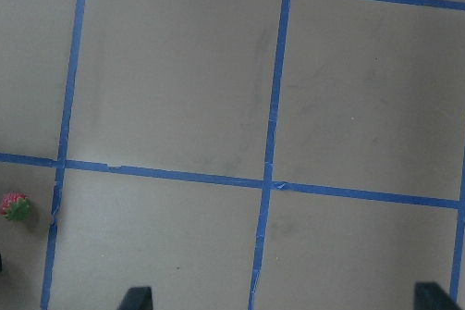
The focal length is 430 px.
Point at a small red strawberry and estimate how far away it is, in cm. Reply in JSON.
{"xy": [16, 205], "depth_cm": 47.6}
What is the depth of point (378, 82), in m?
0.510
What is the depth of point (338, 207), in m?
0.509
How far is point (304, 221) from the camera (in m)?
0.508
